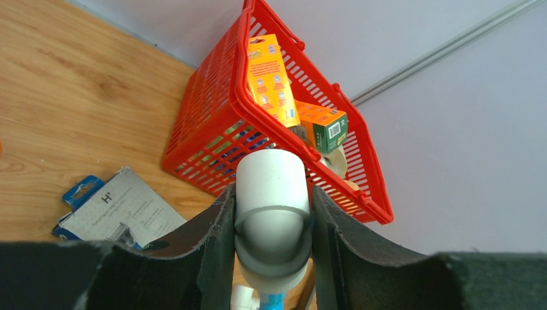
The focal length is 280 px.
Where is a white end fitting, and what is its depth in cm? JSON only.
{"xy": [272, 203], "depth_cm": 11.4}
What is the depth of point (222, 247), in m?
0.09
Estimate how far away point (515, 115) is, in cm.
71.2
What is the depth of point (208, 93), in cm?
44.3
